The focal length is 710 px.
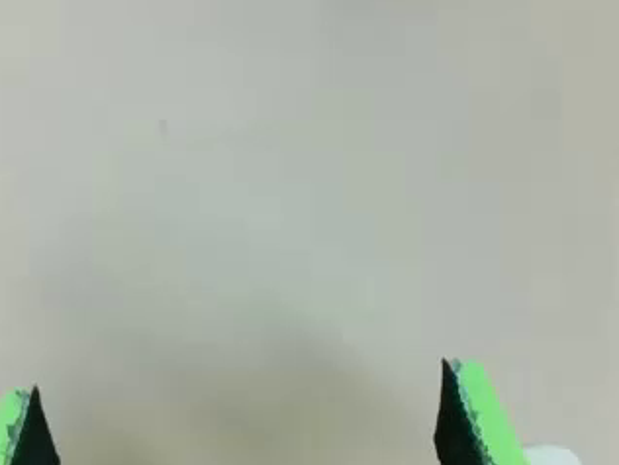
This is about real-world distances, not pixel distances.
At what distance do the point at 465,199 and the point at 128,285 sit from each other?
0.428 feet

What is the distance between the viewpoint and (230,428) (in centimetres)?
24.0

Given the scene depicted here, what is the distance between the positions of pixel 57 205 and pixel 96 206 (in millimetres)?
14

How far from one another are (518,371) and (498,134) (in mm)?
94

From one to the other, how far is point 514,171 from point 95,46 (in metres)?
0.17

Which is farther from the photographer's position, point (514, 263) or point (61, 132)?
point (514, 263)

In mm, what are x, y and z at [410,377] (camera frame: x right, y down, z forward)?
(38, 53, 259)

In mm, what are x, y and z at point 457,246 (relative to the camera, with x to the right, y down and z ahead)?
(57, 5, 268)

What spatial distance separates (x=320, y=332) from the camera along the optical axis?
25.2 cm

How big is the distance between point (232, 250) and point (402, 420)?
0.09m

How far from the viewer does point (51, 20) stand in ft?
0.78

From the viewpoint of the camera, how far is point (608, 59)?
0.973 ft

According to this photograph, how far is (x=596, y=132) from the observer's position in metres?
0.29

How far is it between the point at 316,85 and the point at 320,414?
12.0cm

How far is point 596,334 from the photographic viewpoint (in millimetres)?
281

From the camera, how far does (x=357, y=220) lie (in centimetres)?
25.9

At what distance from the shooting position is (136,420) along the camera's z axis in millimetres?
233

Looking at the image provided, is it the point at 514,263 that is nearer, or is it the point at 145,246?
the point at 145,246

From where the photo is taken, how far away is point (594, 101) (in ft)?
0.96

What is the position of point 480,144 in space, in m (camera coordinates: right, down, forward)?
(0.068, -0.034, 0.275)

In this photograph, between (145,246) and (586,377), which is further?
(586,377)
